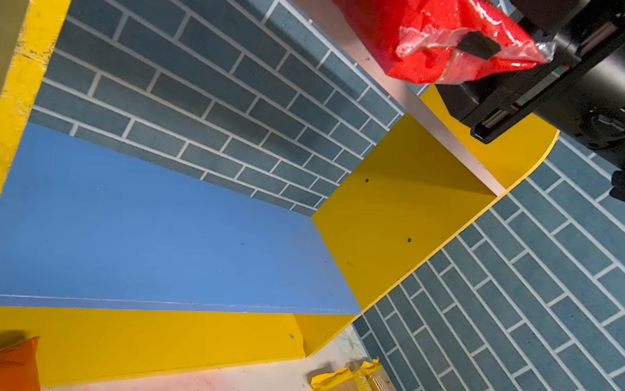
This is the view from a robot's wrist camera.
Q1. Can you tell me which is farther away, point [453, 245] or point [293, 66]?
A1. point [453, 245]

Q2. Let me know the depth of point [579, 118]. In m, please. Leave out the unit.
A2. 0.22

Q3. please estimate depth for point [566, 220]
In m, please. Leave out the unit.
A3. 0.66

